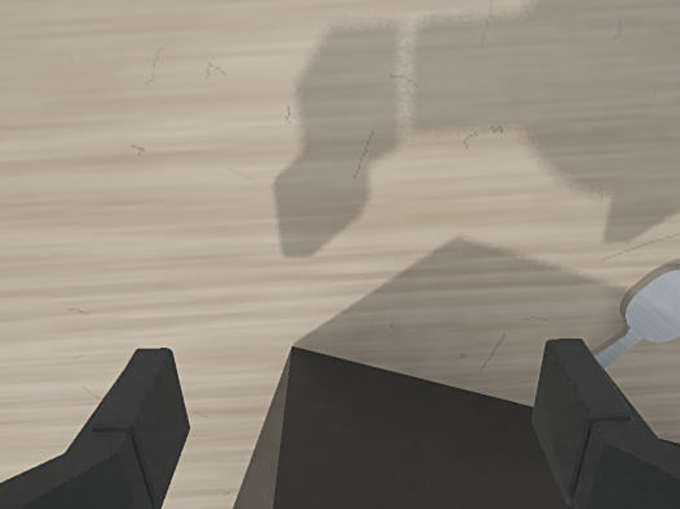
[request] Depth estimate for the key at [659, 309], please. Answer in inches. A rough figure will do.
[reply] 6 inches.
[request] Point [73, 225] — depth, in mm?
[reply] 143 millimetres.
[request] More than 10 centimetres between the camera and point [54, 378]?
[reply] Yes.
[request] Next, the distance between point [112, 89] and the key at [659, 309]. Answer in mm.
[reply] 163 millimetres.
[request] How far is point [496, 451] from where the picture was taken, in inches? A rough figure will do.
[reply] 6 inches.
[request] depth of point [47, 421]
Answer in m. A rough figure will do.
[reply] 0.18 metres.
